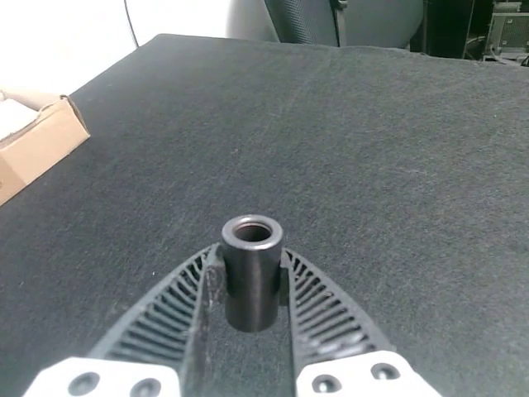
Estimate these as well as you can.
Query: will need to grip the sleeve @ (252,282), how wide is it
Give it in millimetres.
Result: The sleeve @ (252,282) measures 17 mm across.
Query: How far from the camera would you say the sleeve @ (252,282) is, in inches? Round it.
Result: Along the camera's viewing axis, the sleeve @ (252,282) is 5 in out.
